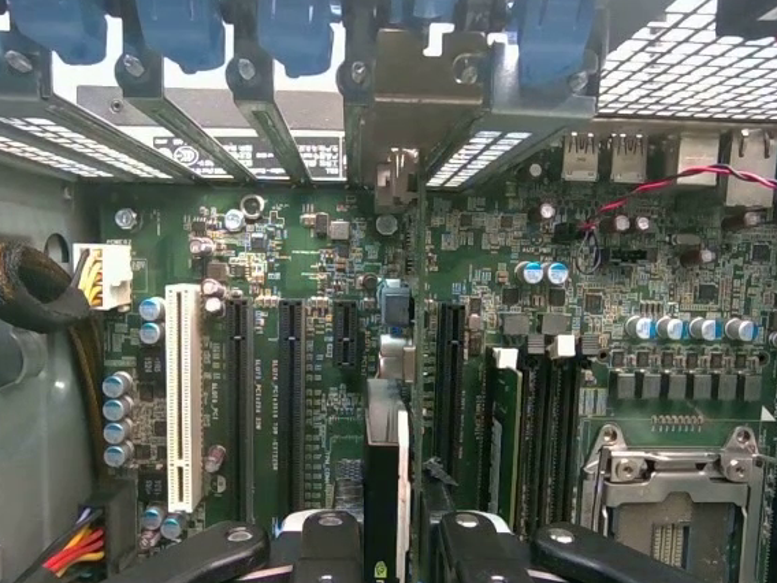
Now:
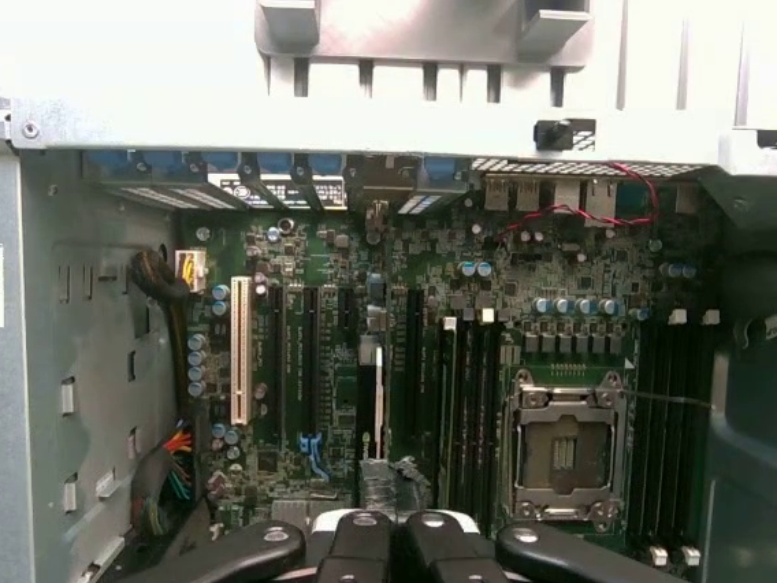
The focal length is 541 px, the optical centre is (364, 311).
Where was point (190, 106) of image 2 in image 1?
out of view
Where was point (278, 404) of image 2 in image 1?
[241, 477]
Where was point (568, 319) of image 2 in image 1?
[679, 348]
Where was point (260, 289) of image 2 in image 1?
[212, 304]
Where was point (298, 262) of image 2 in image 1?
[272, 262]
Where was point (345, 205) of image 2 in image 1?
[344, 176]
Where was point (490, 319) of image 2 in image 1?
[569, 351]
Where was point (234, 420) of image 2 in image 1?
[173, 506]
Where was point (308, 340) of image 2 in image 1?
[287, 380]
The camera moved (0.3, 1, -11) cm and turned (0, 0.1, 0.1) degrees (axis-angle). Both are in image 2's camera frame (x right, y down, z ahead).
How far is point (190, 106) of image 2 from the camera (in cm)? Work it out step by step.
Same point in image 1: out of view, so can't triangulate
Estimated depth: about 16.4 cm
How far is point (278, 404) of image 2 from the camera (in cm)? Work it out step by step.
Same point in image 1: (241, 477)
Lens distortion: small
With the camera's turn undone = (241, 477) rotated by (0, -0.1, -0.1) degrees = (240, 477)
Parallax in y = 477 - 404 = 73 px
Pixels from centre = 477 - 311 = 166 px
Depth = (focal length * move down - pixels from centre * move ahead) / parallax = (541 * 1 - 166 * (-11)) / 73 = (541 - (-1826)) / 73 = 2367 / 73 = 32.4 cm
